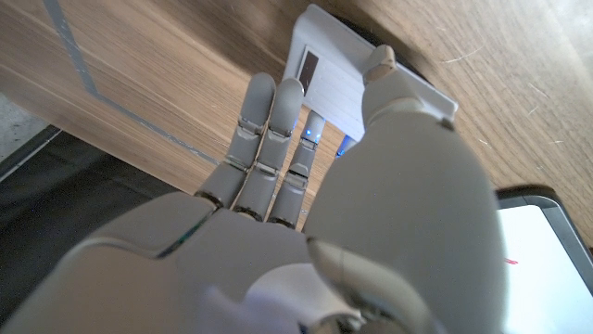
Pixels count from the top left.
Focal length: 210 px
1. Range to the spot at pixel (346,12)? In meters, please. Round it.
0.14 meters
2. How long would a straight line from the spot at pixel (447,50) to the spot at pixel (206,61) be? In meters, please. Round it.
0.21 meters
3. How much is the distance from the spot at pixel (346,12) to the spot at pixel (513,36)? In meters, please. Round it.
0.10 meters
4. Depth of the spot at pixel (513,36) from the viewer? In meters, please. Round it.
0.13 meters
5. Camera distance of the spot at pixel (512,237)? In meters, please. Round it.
0.24 meters
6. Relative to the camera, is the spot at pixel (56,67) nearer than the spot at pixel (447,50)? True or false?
false
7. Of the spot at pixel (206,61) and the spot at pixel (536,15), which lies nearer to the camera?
the spot at pixel (536,15)
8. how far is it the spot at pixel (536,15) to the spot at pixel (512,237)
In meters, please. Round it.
0.23 meters
